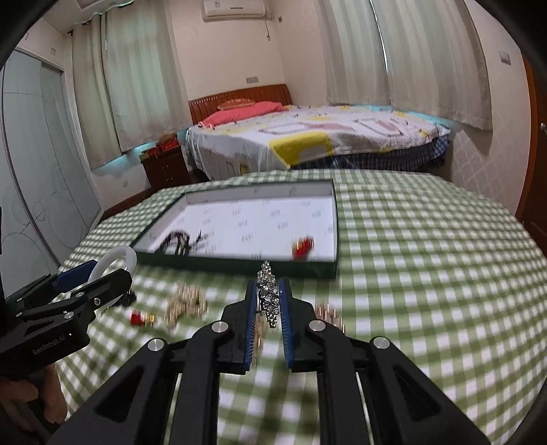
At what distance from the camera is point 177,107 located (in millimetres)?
1902

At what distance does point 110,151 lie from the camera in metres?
1.733

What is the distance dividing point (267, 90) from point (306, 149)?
238.1cm

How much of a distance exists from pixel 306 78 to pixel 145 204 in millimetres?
2489

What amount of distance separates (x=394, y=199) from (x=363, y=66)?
1.733 meters

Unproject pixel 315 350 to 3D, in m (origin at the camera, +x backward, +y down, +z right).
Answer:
(-0.065, 0.041, 0.017)

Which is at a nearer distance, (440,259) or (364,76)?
(440,259)

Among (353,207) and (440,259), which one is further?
(353,207)

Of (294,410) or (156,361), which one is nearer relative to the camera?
(156,361)

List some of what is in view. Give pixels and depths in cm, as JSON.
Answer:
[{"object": "silver rhinestone brooch", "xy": [268, 298], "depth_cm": 12.2}]

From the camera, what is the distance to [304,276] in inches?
9.03

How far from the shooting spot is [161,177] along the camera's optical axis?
197.2 cm

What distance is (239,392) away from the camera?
142mm

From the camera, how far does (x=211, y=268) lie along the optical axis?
262 millimetres

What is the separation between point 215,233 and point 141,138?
7.543 feet

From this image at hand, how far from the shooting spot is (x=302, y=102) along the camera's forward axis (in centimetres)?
231.6

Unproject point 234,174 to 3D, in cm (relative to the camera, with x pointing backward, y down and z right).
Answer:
(-91.6, -27.6, -14.6)

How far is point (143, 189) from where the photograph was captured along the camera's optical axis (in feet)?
7.337
